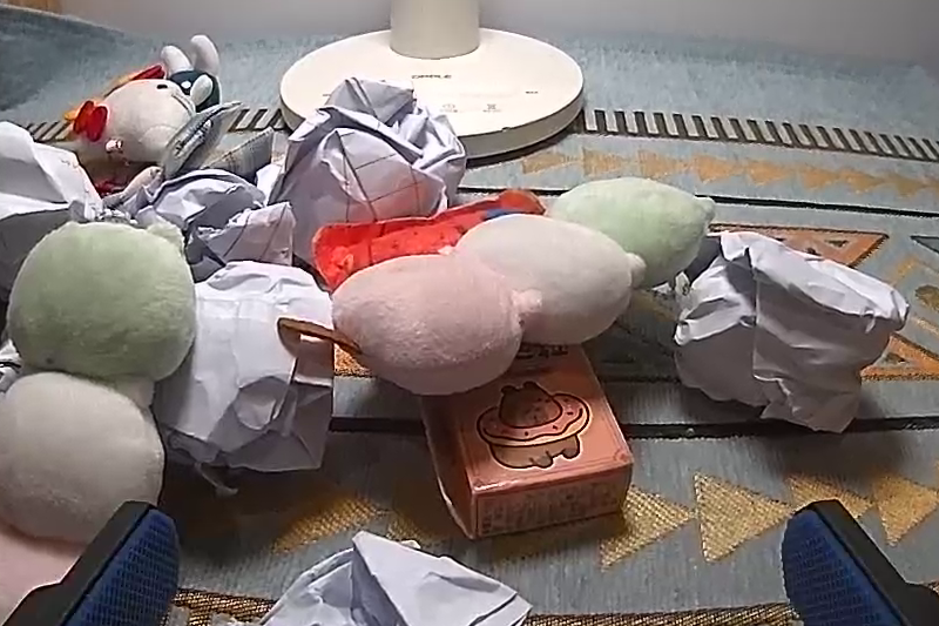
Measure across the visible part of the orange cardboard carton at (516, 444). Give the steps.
Real span ~ 4.5 cm
Edges: (436, 466), (615, 419)
Apparent span = sqrt((615 - 436)**2 + (466 - 419)**2) = 185 px
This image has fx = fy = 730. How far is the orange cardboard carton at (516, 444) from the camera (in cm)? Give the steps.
Depth = focal length * real span / apparent span = 730 * 4.5 / 185 = 17.8 cm
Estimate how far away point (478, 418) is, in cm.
17.6
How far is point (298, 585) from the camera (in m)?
0.133
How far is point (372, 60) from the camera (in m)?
0.378
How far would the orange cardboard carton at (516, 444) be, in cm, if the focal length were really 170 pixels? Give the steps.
Depth = focal length * real span / apparent span = 170 * 4.5 / 185 = 4.1 cm
